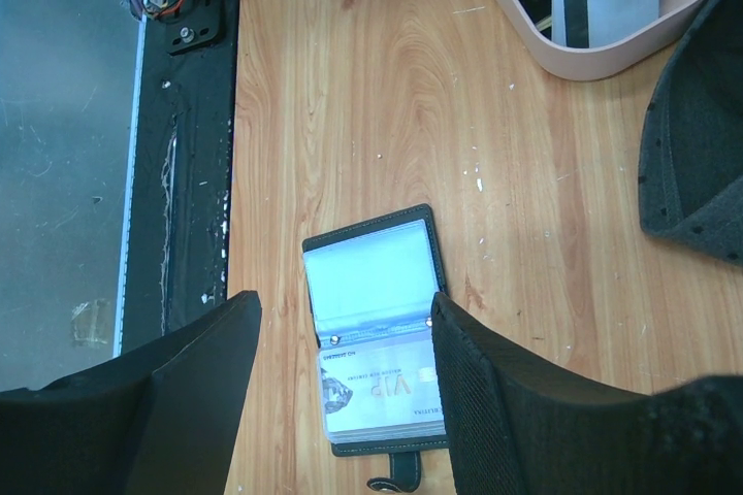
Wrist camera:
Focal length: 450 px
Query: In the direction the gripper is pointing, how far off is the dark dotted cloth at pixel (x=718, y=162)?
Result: Around 10.9 centimetres to go.
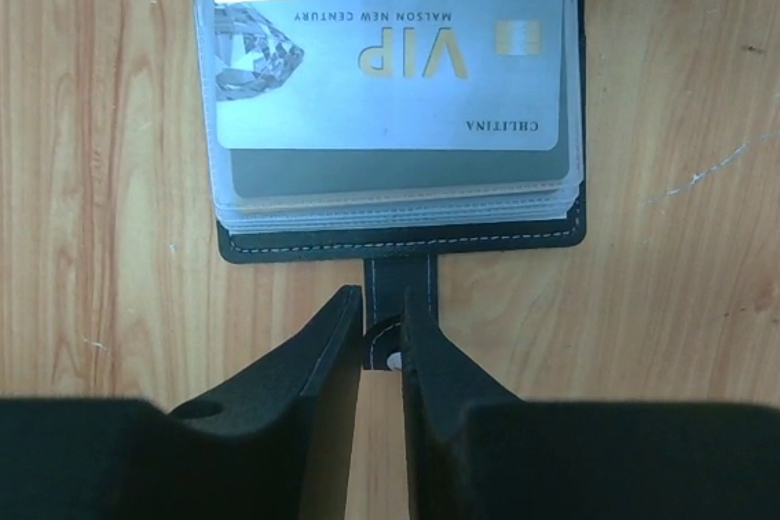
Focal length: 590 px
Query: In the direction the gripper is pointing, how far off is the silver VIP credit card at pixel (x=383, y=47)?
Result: Around 4.6 centimetres to go.
